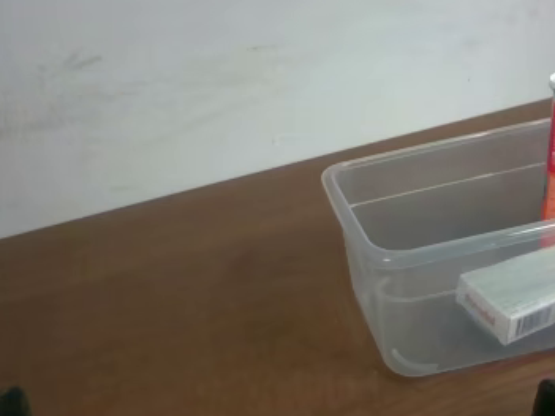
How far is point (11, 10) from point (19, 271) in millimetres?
264

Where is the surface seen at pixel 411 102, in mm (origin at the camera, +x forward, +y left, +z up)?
(663, -173, 136)

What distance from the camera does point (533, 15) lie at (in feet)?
2.145

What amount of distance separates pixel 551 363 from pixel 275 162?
41.5cm

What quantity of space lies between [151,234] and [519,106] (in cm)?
51.2

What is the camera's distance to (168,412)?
1.075 feet

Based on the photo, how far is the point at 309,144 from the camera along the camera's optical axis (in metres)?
0.655

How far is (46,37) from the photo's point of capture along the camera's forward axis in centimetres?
54.2

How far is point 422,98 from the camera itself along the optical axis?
66.6cm

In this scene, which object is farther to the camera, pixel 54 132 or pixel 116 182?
pixel 116 182

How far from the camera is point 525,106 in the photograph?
688 millimetres

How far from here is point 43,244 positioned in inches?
22.70

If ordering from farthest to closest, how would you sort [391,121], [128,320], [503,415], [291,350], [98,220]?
[391,121] > [98,220] > [128,320] > [291,350] > [503,415]

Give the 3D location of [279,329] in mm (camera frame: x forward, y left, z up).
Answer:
(379, -1, -91)

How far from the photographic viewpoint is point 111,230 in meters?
0.579

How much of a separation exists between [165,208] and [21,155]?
0.553ft

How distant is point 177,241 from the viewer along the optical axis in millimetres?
529

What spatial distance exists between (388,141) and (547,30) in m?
0.255

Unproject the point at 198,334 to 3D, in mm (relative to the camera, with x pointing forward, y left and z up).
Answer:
(392, 61, -97)

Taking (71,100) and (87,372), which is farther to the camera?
(71,100)

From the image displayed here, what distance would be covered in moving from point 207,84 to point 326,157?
0.171m

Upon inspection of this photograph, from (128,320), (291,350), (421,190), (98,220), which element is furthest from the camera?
(98,220)

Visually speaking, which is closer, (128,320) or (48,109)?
(128,320)
